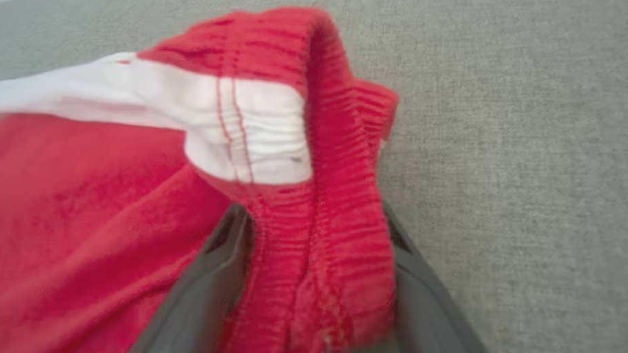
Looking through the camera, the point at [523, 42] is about 11.5 cm away.
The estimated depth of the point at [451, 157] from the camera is 9.1 cm.
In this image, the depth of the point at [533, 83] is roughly 10.3 cm.
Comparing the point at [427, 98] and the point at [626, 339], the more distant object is the point at [427, 98].
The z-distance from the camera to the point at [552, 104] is 9.7 cm.
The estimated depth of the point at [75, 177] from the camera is 11.1 cm.
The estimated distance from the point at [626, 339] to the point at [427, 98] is 7.5 cm.
